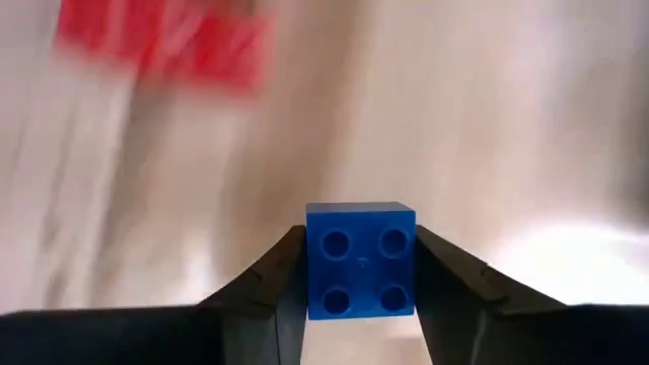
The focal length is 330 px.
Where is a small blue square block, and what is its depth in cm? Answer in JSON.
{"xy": [359, 232], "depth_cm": 8.9}
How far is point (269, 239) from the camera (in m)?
0.159
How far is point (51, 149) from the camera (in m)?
0.135
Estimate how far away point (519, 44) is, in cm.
20.3
